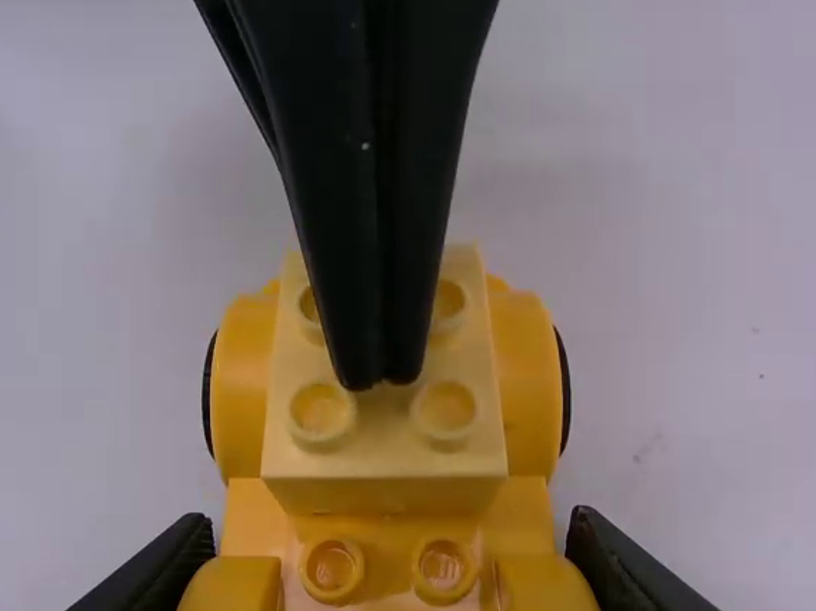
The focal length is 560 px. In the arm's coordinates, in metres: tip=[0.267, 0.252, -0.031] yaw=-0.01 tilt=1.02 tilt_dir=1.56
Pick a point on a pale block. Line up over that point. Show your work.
Pale block: at (385, 483)
Spot straight below the gripper: (387, 543)
Gap right in the image ≈ 0.000 m
Gap up in the image ≈ 0.001 m
Image right, in the arm's axes = (cos(yaw), sin(yaw)) = (cos(-0.01), sin(-0.01)) = (1.000, -0.010)
Image up, in the arm's axes = (-sin(yaw), cos(yaw)) = (0.010, 1.000)
Move = gap right · image right + gap up · image up = 0.000 · (1.000, -0.010) + 0.001 · (0.010, 1.000) = (0.000, 0.001) m
Goal = tip + move = (0.267, 0.252) + (0.000, 0.001) = (0.267, 0.253) m
Length of the move = √(0.000² + 0.001²) = 0.001 m
Lined up to begin with (within 0.02 m)? 0.001 < 0.02, so yes
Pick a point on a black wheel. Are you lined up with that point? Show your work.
Black wheel: at (566, 390)
Spot straight below the gripper: (387, 543)
Gap right in the image ≈ 0.031 m
Gap up in the image ≈ 0.021 m
Image right, in the arm's axes = (cos(yaw), sin(yaw)) = (cos(-0.01), sin(-0.01)) = (1.000, -0.010)
Image up, in the arm's axes = (-sin(yaw), cos(yaw)) = (0.010, 1.000)
Move = gap right · image right + gap up · image up = 0.031 · (1.000, -0.010) + 0.021 · (0.010, 1.000) = (0.031, 0.021) m
Goal = tip + move = (0.267, 0.252) + (0.031, 0.021) = (0.298, 0.273) m
Length of the move = √(0.031² + 0.021²) = 0.037 m
Lined up (within 0.02 m)? 0.037 ≥ 0.02, so no
